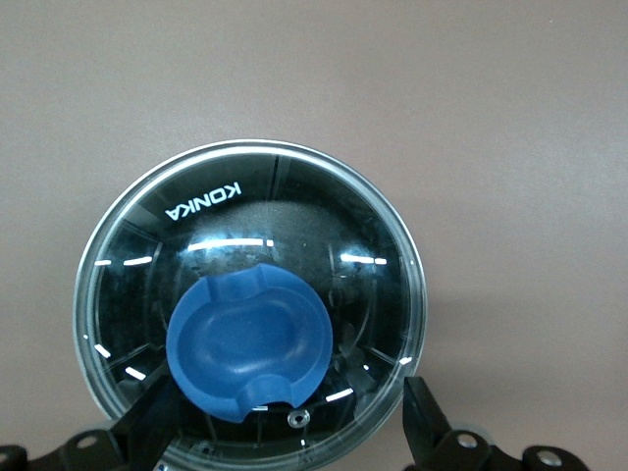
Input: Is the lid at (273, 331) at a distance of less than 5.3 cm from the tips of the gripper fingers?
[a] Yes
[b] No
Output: a
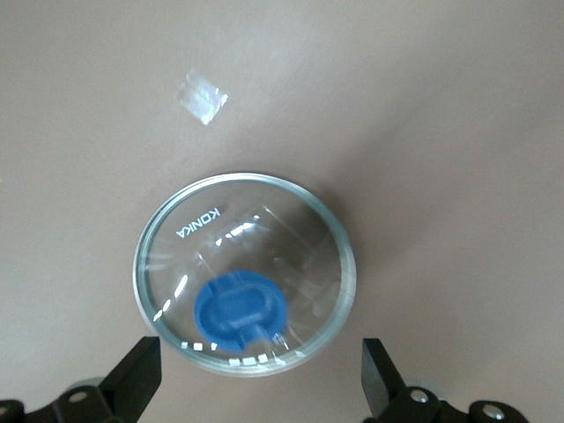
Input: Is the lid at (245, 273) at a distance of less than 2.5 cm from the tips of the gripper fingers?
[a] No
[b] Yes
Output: a
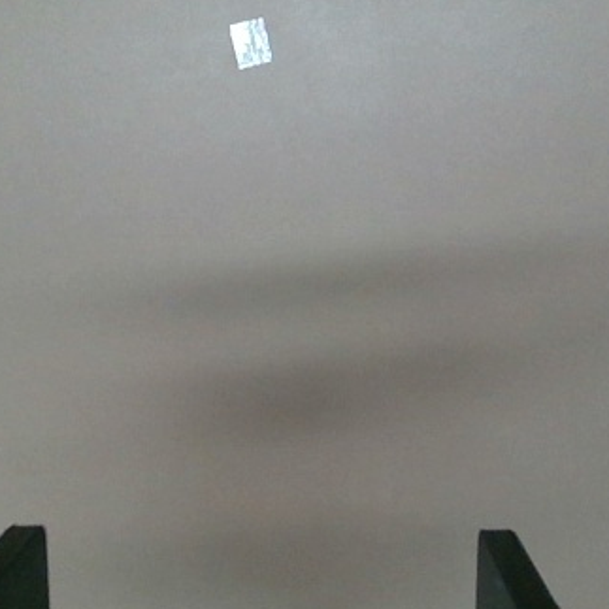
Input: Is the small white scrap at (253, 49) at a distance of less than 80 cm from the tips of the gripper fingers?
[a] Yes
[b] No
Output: a
